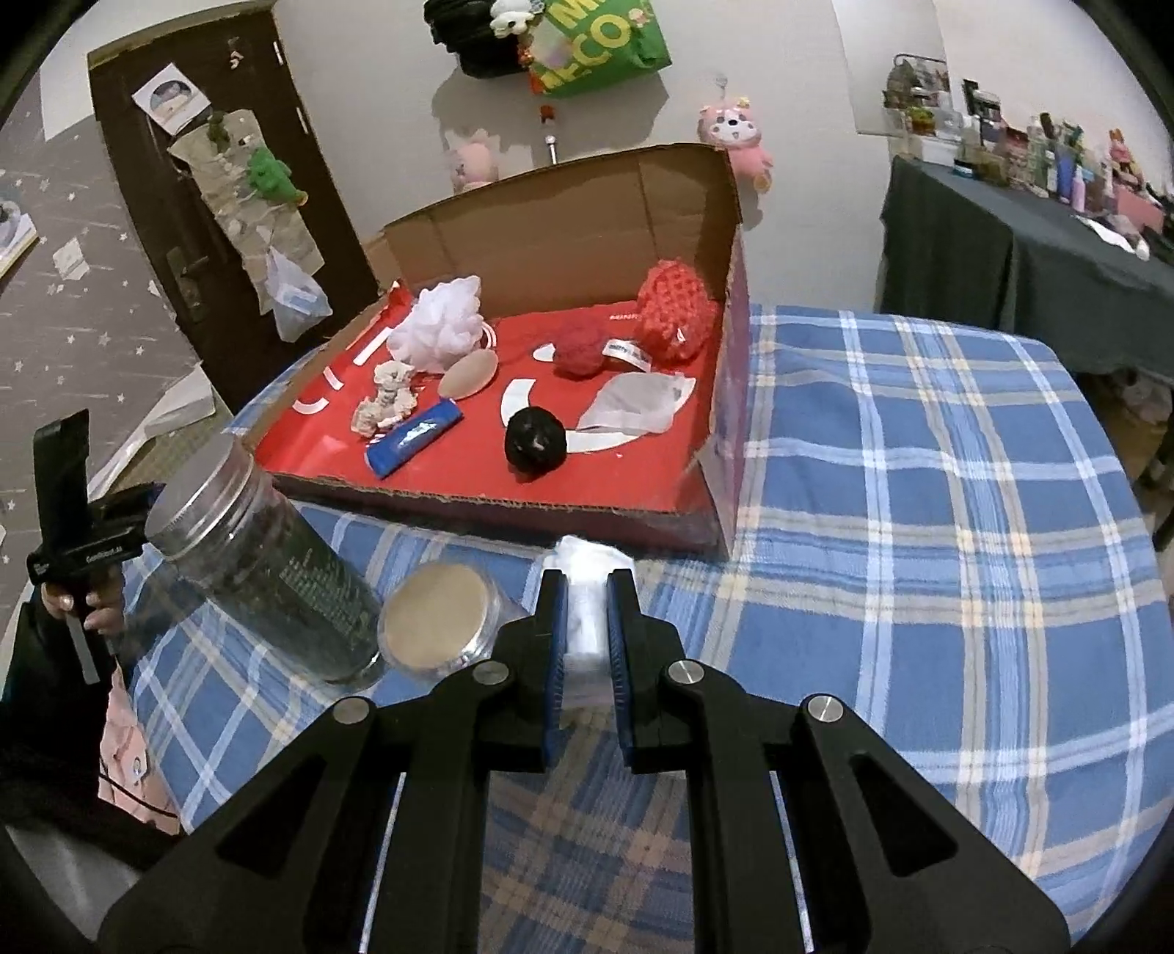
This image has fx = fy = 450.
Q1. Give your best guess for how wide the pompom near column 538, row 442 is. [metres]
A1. 0.034 metres

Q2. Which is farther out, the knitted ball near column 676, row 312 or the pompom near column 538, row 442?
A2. The knitted ball

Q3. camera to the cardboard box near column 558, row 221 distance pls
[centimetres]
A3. 35.4 centimetres

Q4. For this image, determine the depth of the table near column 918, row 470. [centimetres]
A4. 18.8 centimetres

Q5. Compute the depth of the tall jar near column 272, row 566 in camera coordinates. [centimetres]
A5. 13.9 centimetres

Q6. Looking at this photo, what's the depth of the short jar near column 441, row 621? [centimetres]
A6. 11.5 centimetres

